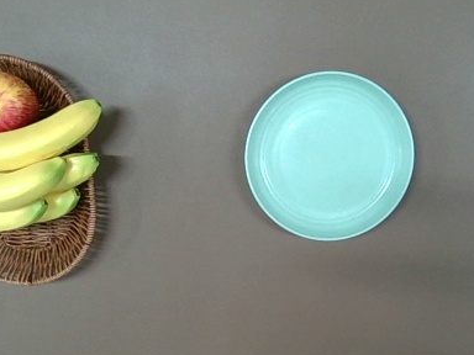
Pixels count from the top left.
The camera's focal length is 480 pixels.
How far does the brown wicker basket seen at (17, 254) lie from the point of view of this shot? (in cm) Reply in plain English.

From where the picture was taken, the brown wicker basket seen at (17, 254) is about 62.2 cm away.

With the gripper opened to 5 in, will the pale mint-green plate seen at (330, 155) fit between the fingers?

nope

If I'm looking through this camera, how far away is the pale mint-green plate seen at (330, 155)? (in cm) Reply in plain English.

Looking through the camera, the pale mint-green plate seen at (330, 155) is about 58.7 cm away.

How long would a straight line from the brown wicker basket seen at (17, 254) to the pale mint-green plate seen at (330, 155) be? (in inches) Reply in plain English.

The estimated distance from the pale mint-green plate seen at (330, 155) to the brown wicker basket seen at (17, 254) is 16.7 in.

